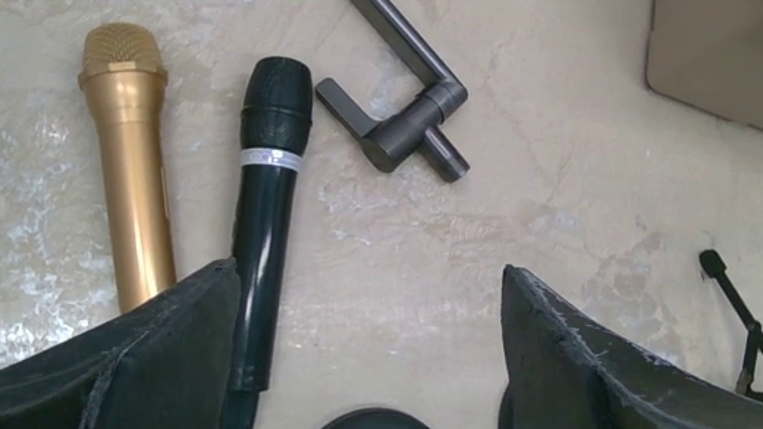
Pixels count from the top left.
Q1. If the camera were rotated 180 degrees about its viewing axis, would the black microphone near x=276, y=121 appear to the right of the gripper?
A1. yes

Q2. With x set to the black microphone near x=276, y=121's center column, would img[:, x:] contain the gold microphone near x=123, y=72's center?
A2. no

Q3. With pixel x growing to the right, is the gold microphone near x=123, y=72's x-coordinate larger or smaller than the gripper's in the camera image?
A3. smaller

